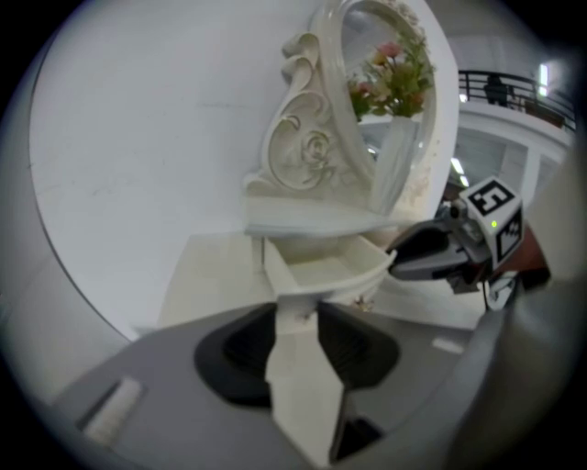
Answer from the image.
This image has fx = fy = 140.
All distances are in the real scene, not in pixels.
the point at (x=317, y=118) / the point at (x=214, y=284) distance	319 millimetres
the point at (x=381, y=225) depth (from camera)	221 millimetres
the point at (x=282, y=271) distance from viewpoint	124 millimetres
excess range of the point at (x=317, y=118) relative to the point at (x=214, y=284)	35 millimetres
